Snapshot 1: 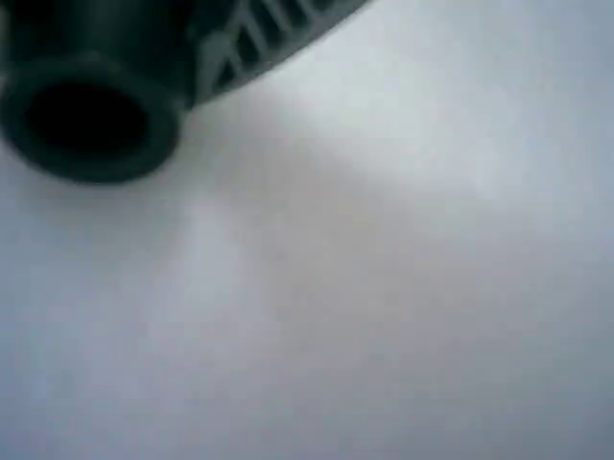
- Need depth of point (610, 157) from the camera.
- 11.7 cm or so.
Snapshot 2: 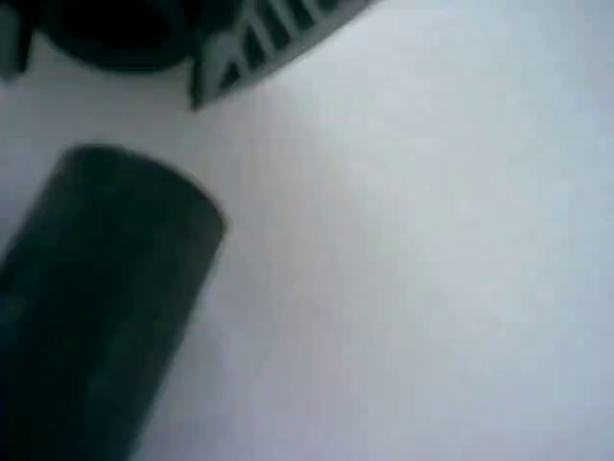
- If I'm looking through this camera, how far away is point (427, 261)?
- Depth: 14.5 cm.
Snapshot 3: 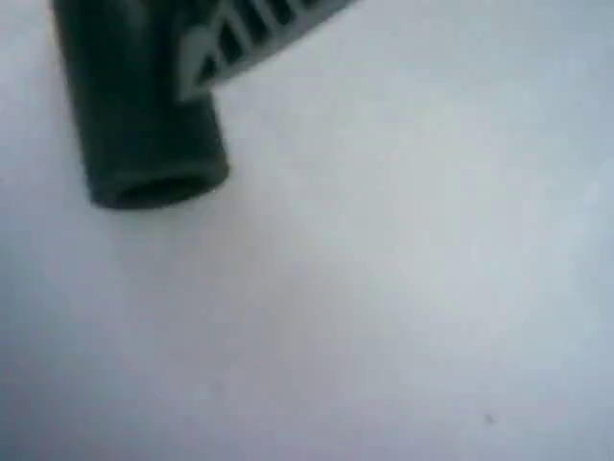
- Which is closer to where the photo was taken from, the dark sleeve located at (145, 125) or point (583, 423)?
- The dark sleeve located at (145, 125) is closer to the camera.
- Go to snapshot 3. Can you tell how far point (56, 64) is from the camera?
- Around 13.9 cm.
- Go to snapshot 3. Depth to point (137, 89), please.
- Its depth is about 9.8 cm.
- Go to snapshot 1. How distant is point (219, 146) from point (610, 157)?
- About 10.6 cm apart.
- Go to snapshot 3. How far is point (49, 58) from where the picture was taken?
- Its depth is about 13.9 cm.
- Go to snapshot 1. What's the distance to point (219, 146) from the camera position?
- I'd say 12.3 cm.
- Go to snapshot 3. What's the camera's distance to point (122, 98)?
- The depth is 9.8 cm.
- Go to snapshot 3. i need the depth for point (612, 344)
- Somewhere near 17.3 cm.
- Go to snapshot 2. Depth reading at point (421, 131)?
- 12.9 cm or so.
